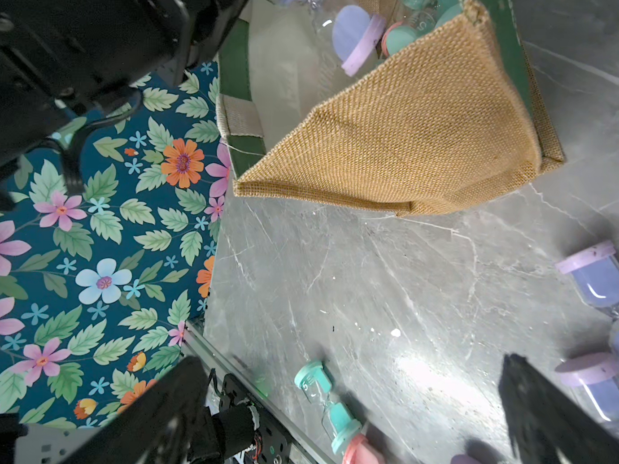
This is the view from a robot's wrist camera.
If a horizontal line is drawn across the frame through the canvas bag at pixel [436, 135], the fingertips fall below it.
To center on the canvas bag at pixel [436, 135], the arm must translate right.
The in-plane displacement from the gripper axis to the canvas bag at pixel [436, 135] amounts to 6.0 cm to the right and 3.5 cm up.
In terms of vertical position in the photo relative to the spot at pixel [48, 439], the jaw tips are further up.
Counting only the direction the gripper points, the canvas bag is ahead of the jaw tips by 13.4 cm.
